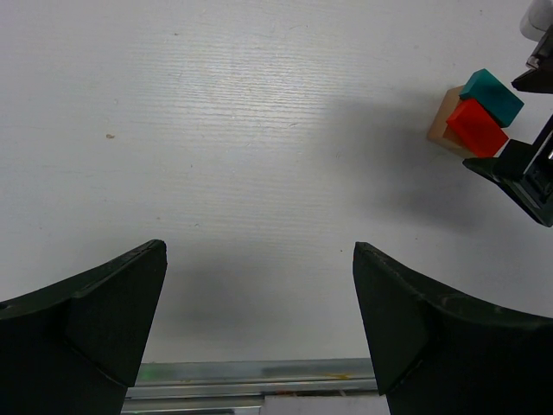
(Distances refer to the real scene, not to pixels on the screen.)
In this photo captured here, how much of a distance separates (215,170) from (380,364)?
0.224 meters

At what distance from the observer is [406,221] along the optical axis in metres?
0.329

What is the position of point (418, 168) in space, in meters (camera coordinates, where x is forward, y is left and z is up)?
(0.323, -0.142, 0.041)

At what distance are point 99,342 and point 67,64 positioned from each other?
265mm

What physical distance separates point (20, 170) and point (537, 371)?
34.4 centimetres

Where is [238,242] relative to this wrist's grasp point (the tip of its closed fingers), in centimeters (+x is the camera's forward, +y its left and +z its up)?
(16.2, 2.3, -1.2)

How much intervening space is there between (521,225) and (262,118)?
28.6 cm

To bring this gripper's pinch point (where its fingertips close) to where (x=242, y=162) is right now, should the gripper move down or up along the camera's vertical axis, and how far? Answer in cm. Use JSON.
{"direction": "up", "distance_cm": 6.0}

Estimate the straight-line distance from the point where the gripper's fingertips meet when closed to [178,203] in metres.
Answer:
0.170

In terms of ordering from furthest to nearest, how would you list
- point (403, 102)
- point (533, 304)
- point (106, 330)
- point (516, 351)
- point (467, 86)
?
point (533, 304)
point (403, 102)
point (467, 86)
point (106, 330)
point (516, 351)

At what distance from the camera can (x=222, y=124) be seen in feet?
0.969

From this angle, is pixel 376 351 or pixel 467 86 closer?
pixel 376 351

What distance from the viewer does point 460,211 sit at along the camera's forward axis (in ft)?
1.097

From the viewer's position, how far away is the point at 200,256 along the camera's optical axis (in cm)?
30.9

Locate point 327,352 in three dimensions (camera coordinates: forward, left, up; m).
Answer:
(0.338, -0.057, -0.141)

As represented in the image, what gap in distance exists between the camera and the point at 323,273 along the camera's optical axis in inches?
12.82

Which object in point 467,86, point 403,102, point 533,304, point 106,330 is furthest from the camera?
point 533,304

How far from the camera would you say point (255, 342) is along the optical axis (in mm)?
327

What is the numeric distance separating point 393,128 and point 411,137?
0.067ft

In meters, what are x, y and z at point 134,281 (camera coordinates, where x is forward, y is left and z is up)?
(0.117, 0.047, -0.024)

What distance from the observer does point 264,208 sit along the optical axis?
31.0 centimetres

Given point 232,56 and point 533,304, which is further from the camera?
point 533,304

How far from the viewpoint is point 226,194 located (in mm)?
304

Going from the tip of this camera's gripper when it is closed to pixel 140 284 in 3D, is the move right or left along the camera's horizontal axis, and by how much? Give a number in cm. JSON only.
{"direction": "left", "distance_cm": 4.1}

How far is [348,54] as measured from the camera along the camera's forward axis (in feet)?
0.987

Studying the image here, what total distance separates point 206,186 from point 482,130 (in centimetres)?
24.4

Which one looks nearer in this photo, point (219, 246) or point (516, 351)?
point (516, 351)
